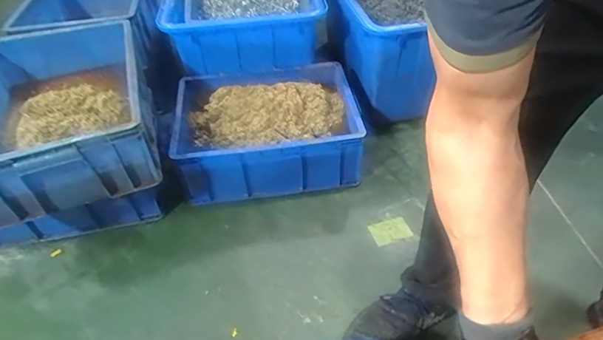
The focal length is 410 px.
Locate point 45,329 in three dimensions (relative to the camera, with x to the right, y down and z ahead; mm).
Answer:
(-528, 328, 850)

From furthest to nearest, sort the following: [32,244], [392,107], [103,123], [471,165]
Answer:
[392,107]
[32,244]
[103,123]
[471,165]

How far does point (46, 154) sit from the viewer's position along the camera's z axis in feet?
2.340

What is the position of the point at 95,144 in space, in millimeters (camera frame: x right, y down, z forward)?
(-368, -46, 737)

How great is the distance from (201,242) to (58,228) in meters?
0.326

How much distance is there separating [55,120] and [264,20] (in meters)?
0.583

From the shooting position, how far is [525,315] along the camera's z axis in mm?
429

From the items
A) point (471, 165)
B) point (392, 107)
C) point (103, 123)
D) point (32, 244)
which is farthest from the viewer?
point (392, 107)

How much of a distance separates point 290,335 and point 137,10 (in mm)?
908

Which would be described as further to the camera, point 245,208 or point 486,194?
point 245,208

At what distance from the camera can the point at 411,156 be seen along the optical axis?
1163 millimetres

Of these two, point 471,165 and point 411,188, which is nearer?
point 471,165

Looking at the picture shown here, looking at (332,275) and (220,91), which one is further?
(220,91)

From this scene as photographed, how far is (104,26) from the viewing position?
1.019m

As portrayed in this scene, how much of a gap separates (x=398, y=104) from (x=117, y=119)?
29.57 inches

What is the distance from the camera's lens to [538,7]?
0.915 ft

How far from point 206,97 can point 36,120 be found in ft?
1.355

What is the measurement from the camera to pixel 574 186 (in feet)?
4.512

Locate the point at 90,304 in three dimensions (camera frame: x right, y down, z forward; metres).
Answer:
(-0.429, 0.274, 0.837)

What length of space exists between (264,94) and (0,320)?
0.761 meters

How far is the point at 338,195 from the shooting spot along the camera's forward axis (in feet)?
3.553

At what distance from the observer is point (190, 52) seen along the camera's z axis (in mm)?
1118

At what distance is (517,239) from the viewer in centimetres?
41.4
